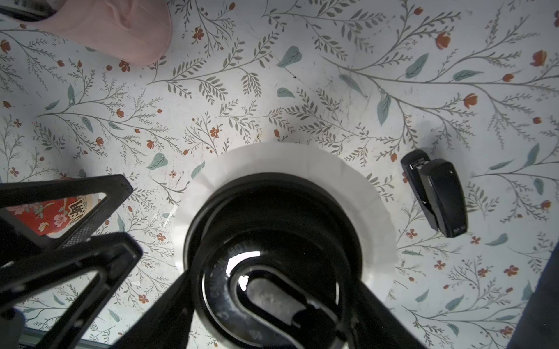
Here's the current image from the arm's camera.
How about the black stapler, does it exceed 10 cm across? Write 1 for yes and 0 for no.
0
